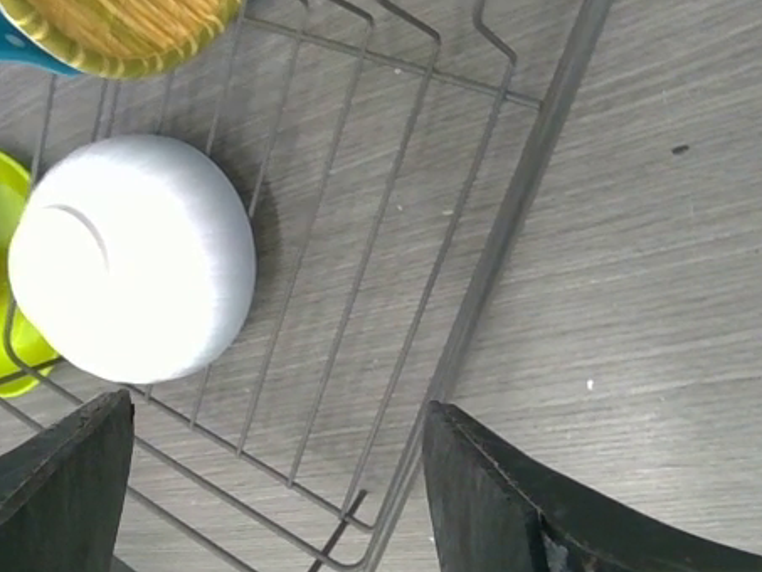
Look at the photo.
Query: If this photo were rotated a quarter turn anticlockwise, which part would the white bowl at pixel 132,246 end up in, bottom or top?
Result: Bottom.
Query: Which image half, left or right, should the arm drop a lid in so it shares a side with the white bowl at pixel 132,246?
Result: Left.
